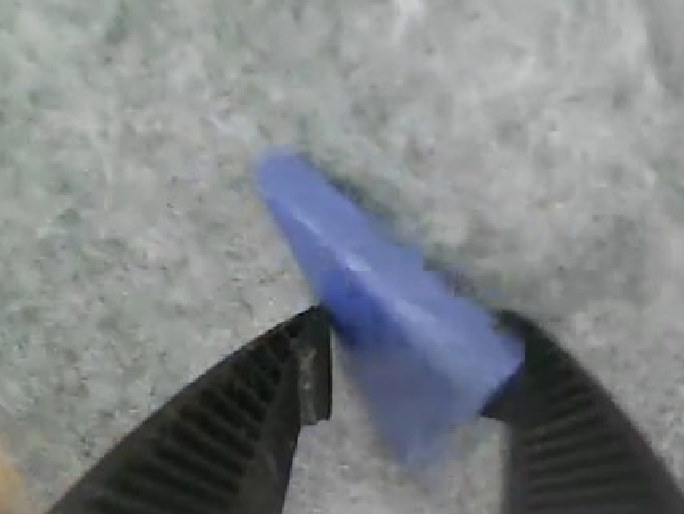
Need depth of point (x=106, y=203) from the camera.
0.116 meters.
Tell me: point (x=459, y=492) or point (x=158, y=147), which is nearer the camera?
Point (x=158, y=147).
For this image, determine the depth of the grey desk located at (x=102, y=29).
0.102 meters.
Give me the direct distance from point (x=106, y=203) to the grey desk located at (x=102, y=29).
0.027 meters.
